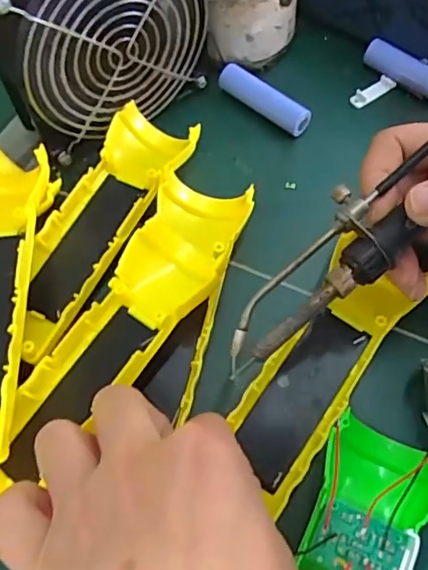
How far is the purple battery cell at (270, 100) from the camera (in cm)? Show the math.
Endpoints: (221, 71), (307, 128)
True span ≈ 6.8 cm
Span in pixels = √((307 - 221)² + (128 - 71)²) = 103 px
Focal length ≈ 540 px
Depth = focal length · true span / span in pixels = 540 · 6.8 / 103 = 35.7 cm
